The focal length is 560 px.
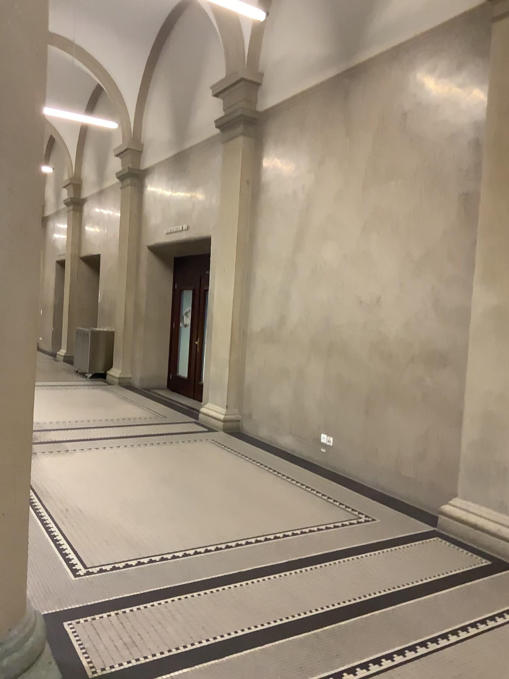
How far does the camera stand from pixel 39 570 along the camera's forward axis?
3.31 metres

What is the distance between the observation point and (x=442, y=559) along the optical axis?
3896mm

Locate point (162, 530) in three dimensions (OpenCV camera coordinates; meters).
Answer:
(-0.65, 1.41, 4.01)

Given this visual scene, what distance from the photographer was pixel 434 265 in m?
4.82

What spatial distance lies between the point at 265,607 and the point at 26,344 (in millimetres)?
1928

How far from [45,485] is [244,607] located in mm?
2561

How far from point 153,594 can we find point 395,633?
4.28ft

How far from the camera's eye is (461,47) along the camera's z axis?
4.58 m

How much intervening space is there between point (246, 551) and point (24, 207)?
2673mm

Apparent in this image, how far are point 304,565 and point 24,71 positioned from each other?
10.3ft

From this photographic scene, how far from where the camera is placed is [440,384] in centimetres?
480

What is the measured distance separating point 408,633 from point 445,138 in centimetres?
375

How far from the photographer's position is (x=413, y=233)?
497cm

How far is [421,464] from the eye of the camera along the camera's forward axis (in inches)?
195

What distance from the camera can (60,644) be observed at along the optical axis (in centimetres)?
257

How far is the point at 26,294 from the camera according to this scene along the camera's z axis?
2217mm

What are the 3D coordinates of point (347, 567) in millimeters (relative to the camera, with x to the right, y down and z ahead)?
(607, 1522, 3652)

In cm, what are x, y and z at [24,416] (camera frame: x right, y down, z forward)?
(-92, 34, 227)
